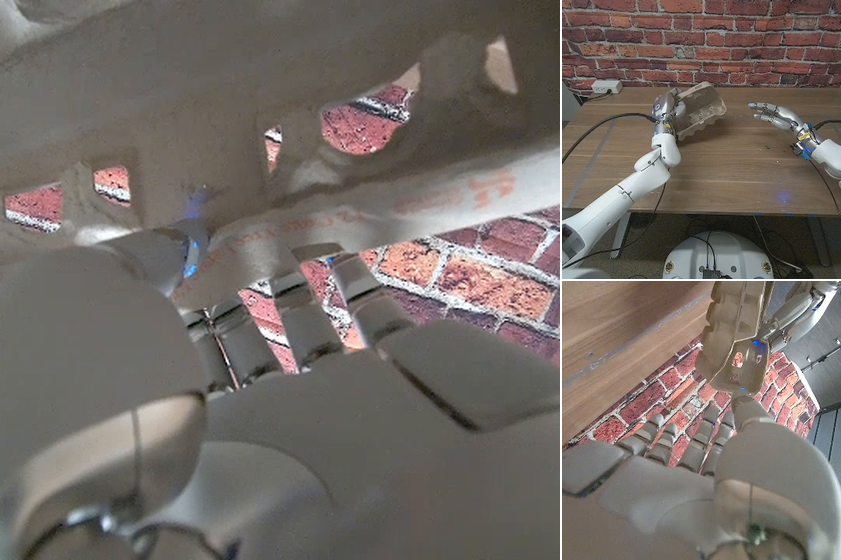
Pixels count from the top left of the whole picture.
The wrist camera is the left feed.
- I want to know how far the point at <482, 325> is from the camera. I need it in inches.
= 25
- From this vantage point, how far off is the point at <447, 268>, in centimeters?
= 60
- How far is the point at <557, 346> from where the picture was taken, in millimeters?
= 674
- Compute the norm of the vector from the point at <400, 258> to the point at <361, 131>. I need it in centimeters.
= 19
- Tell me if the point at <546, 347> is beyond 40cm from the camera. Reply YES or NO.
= YES
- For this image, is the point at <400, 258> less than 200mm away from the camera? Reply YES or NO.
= NO
